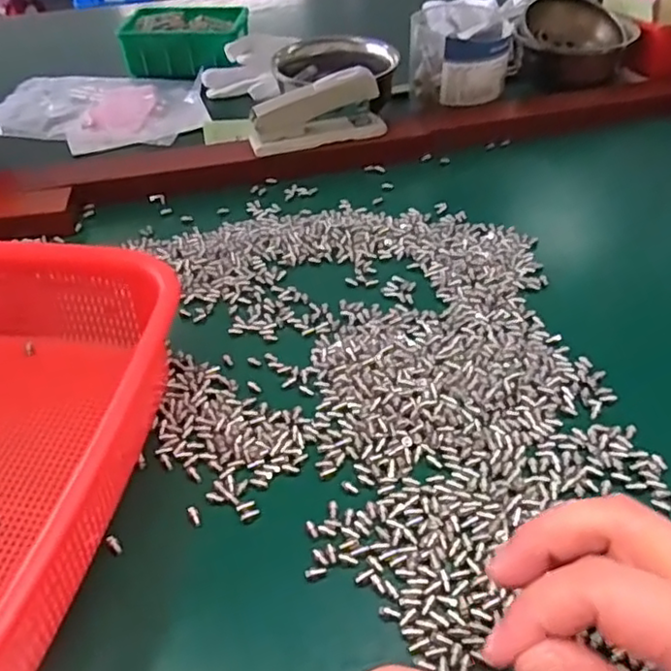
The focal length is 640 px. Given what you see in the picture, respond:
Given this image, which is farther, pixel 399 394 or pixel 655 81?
pixel 655 81

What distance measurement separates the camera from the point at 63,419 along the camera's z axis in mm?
374

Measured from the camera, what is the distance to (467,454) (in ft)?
1.152

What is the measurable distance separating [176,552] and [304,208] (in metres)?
0.316

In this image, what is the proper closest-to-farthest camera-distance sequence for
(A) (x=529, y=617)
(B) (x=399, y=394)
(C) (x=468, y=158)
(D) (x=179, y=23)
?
(A) (x=529, y=617) < (B) (x=399, y=394) < (C) (x=468, y=158) < (D) (x=179, y=23)

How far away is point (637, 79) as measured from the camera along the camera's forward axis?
68.2 cm

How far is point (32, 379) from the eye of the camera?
39.8 centimetres

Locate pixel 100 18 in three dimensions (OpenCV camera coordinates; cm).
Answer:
(-46.8, -63.1, 126.5)

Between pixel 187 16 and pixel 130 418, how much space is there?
603 mm

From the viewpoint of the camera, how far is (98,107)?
2.220ft

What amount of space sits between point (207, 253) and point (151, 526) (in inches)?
8.98

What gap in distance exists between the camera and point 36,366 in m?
0.408

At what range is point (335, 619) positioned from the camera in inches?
11.53

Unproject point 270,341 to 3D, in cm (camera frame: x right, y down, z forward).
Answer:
(-4.4, 0.4, 42.7)

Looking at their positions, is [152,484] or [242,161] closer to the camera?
[152,484]

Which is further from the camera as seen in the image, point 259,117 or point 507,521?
point 259,117

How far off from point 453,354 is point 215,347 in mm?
156

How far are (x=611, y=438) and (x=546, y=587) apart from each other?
0.179 m

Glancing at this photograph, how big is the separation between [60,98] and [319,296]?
456 mm

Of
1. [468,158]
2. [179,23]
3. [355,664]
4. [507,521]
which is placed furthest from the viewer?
[179,23]

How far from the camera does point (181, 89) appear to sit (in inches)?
28.49

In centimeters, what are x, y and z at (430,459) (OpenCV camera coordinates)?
(5.2, 6.8, 35.1)

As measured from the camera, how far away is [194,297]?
1.511ft
